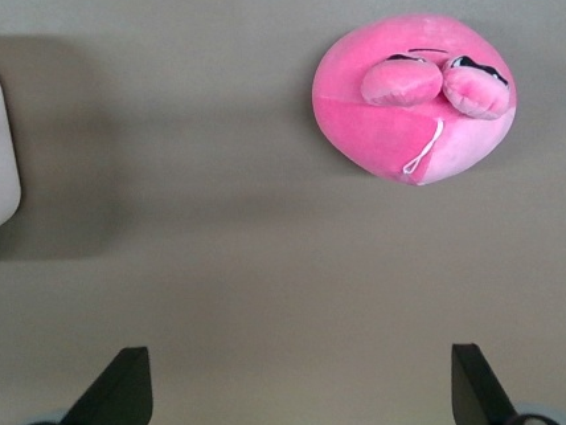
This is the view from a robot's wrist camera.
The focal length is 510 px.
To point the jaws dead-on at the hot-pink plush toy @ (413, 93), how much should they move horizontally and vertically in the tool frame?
Shift 6.7 cm right and 8.8 cm up.
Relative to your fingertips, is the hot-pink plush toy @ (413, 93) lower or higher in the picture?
In the picture, the hot-pink plush toy @ (413, 93) appears higher than the fingertips.
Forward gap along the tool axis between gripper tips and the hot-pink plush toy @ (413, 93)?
Estimated 20.7 cm.
